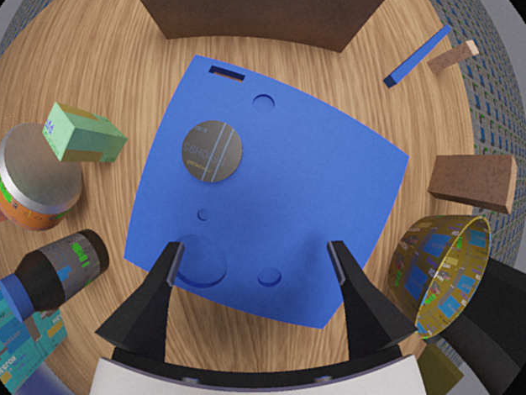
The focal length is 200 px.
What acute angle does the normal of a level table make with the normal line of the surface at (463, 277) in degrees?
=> 79
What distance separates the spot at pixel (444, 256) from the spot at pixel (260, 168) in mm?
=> 137
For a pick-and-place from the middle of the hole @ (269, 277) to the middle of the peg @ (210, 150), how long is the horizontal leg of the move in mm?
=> 92
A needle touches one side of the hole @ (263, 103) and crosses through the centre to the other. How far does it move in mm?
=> 14
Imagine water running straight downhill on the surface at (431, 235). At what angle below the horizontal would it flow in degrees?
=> 79
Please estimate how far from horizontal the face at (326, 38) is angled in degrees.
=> 90
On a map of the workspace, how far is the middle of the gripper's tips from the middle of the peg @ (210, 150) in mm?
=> 55
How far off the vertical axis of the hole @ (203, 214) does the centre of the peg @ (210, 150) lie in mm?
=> 40
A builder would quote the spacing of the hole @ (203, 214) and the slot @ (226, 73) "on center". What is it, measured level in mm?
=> 94
